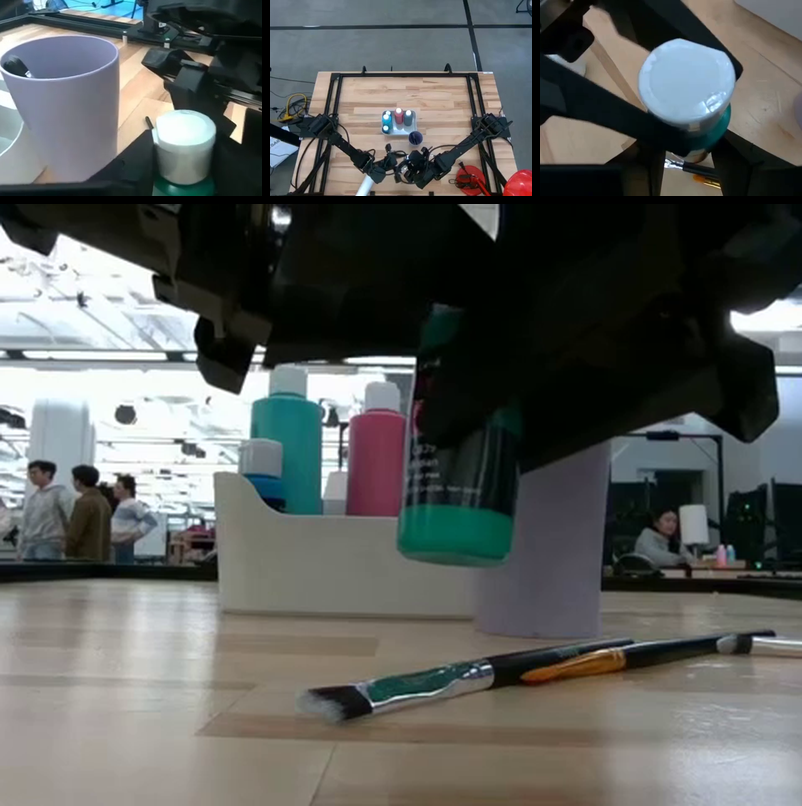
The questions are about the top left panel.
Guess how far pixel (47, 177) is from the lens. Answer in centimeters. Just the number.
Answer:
23.0
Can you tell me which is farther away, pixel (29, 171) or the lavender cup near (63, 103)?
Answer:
pixel (29, 171)
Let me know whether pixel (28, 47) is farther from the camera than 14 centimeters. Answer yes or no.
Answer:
Yes.
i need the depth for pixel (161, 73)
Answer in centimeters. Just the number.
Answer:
16.2
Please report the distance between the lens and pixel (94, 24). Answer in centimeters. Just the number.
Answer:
62.1
